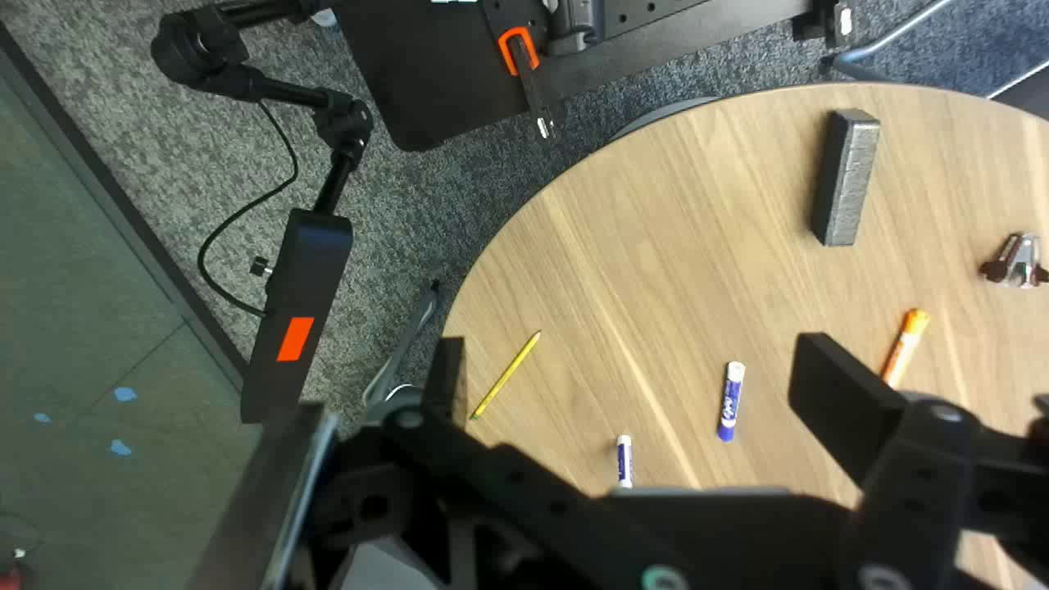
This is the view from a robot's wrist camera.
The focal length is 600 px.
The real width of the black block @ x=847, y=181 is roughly 5.3 cm.
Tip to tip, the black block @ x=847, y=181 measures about 13.7 cm.
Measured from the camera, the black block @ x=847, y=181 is 60.0 cm away.
